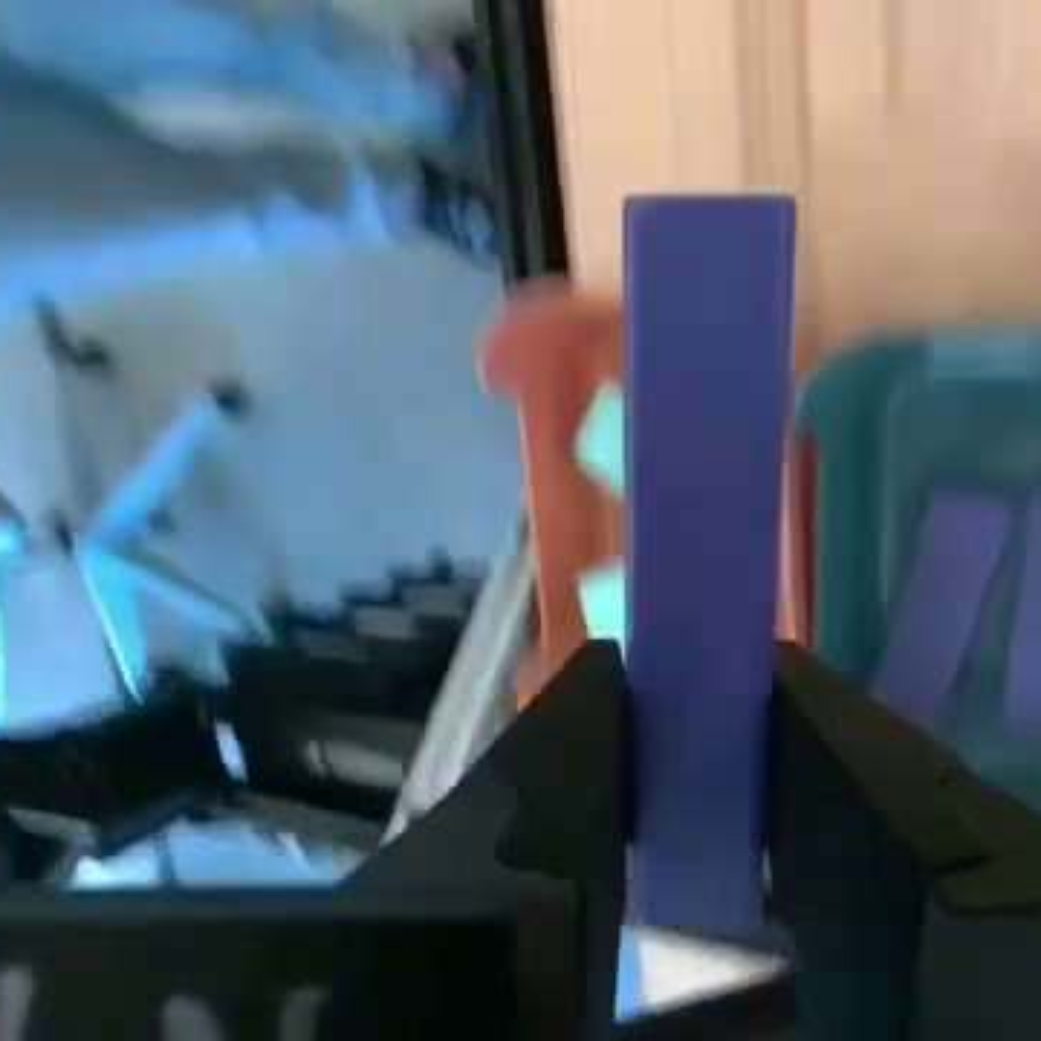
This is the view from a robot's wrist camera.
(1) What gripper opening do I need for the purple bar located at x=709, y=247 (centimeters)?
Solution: The breadth of the purple bar located at x=709, y=247 is about 1.3 centimeters.
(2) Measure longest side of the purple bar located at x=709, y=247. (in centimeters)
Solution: A ruler laid along the purple bar located at x=709, y=247 would read about 6.8 centimeters.
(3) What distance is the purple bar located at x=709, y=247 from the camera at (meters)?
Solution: From the viewpoint of this photo, the purple bar located at x=709, y=247 is 0.079 meters away.
